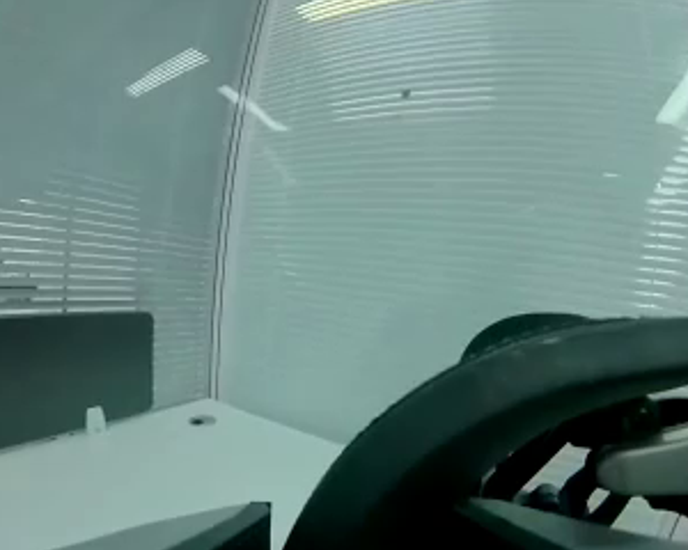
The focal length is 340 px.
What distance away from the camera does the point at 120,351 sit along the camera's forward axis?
0.668 metres

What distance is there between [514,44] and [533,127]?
0.686 feet

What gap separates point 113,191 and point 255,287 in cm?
40.7

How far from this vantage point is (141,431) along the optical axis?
642 millimetres

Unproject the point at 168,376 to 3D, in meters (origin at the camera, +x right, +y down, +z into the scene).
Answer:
(-0.454, 0.249, 0.810)

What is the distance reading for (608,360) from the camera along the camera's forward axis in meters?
0.060

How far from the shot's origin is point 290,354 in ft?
2.725

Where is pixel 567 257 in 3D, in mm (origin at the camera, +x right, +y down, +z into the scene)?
(410, -44, 574)

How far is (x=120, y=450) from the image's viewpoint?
549 millimetres

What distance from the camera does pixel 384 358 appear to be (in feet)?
2.352

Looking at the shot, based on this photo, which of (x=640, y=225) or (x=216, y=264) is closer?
(x=640, y=225)

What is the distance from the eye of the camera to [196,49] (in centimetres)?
82.9

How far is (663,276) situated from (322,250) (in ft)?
2.308

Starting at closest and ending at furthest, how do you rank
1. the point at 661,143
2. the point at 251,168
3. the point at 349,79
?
the point at 661,143 → the point at 349,79 → the point at 251,168

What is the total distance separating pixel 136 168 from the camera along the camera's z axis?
2.376ft

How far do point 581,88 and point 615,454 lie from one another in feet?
2.438

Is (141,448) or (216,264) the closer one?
(141,448)

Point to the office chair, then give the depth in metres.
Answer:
(544, 388), 0.061 metres
